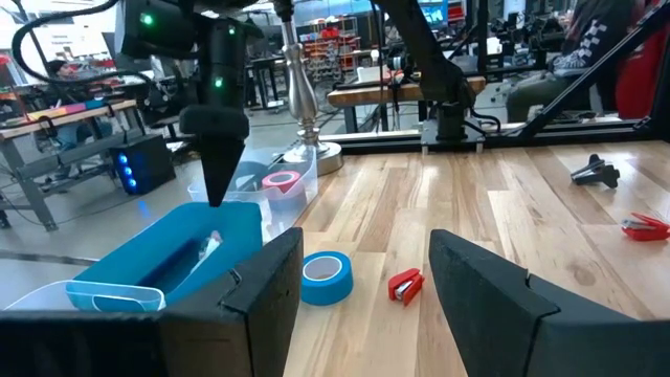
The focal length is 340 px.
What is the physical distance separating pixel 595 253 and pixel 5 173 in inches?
154.17

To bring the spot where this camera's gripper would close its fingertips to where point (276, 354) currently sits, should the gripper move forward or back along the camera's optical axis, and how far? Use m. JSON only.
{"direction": "back", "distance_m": 0.032}

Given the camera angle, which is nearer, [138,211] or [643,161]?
[643,161]

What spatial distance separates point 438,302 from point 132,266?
346 millimetres

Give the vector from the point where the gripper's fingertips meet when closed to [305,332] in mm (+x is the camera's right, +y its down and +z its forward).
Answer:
(-41, 116, 216)

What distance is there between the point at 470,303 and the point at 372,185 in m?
0.550

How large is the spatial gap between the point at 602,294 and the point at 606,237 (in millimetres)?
109

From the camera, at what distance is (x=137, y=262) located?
0.402 m

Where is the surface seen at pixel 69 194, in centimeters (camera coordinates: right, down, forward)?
(-278.0, 2.3, 347.8)

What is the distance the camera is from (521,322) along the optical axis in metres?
0.062

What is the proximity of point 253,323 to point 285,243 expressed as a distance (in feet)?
0.103

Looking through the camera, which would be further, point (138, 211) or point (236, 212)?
point (138, 211)

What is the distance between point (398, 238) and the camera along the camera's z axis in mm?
453

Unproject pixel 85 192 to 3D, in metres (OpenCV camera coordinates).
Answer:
(-2.651, 0.001, 3.525)

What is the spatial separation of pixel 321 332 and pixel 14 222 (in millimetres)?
4190

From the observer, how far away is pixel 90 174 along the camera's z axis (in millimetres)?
3389

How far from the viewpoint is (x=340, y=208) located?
558 mm

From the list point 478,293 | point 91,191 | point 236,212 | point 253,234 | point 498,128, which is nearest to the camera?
point 478,293

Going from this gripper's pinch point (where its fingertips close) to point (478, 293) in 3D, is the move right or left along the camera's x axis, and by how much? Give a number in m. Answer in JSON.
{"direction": "right", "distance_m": 0.022}

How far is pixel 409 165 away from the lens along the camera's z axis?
69.3cm

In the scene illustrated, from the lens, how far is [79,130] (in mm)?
3267

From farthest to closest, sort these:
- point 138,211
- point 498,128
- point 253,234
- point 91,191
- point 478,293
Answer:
point 91,191
point 138,211
point 498,128
point 253,234
point 478,293

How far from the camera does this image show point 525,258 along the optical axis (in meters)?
0.378

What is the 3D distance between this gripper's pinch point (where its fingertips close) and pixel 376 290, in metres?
0.273

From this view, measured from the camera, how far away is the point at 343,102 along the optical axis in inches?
74.82

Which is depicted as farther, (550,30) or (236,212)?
(550,30)

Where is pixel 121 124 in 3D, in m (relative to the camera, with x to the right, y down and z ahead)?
(-2.270, -0.716, 3.538)
